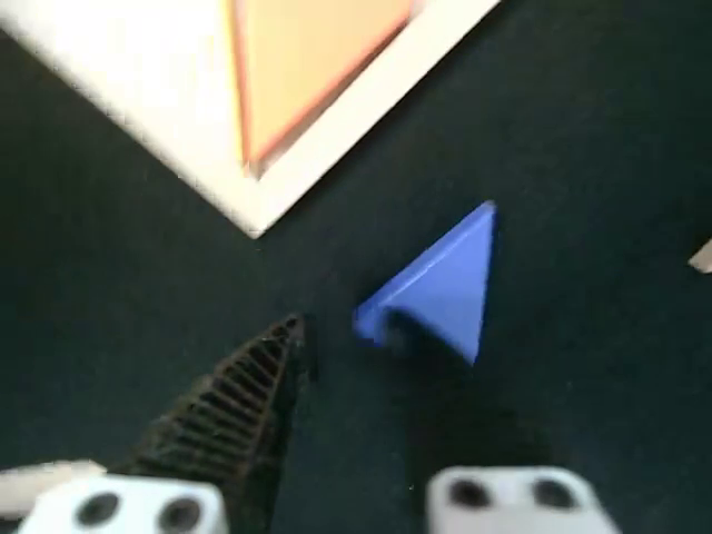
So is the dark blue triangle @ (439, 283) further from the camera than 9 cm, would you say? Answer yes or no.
yes
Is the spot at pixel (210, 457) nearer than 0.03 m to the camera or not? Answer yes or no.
no
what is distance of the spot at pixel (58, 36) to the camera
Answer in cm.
10.9 cm
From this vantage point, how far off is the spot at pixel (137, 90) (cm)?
11.4 cm
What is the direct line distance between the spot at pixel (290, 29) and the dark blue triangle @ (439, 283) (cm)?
7.1 cm
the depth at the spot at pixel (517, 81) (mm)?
119 mm
